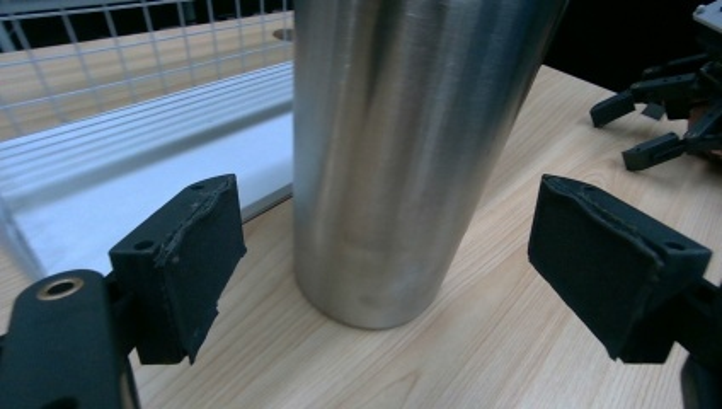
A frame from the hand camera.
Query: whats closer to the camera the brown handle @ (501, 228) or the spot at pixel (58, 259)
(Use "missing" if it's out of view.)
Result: missing
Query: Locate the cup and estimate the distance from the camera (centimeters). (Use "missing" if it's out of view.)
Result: (395, 154), 12.2 cm
